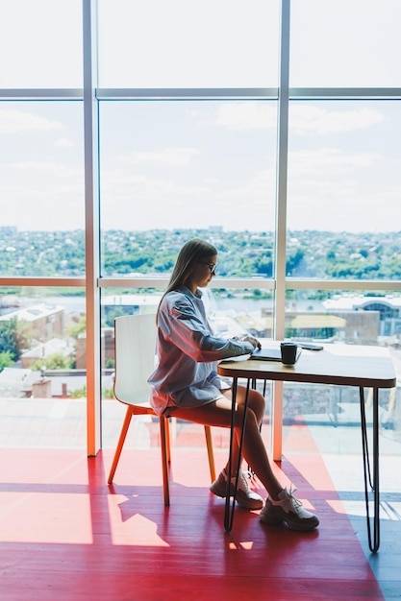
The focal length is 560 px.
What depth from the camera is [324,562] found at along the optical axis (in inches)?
84.4

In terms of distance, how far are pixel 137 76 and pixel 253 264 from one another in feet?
4.03

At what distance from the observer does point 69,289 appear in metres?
3.20

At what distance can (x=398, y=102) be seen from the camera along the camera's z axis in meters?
3.07

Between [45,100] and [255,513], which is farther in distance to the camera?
[45,100]

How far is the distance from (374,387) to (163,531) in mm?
1065

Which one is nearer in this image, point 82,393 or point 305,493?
point 305,493

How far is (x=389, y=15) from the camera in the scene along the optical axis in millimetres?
3035

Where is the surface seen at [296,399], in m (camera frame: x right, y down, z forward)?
(0.55, 0.57, 3.19)

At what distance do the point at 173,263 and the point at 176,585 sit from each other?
1740 mm

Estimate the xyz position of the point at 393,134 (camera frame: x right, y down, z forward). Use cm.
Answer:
(107, -92, 311)

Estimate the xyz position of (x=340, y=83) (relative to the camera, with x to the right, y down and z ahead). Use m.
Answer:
(0.77, -1.19, 3.06)

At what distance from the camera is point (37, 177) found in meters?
3.22

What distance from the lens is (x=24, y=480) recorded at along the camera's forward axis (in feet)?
9.42

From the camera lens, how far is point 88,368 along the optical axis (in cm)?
318

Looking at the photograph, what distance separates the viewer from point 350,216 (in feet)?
10.3

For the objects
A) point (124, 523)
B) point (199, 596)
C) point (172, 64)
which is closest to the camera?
point (199, 596)

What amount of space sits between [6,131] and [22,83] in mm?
283

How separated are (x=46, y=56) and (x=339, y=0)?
1625 mm

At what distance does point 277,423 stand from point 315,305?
700mm

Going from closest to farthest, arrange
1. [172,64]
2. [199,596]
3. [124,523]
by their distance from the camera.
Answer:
[199,596] < [124,523] < [172,64]

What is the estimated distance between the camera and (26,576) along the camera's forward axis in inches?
80.3
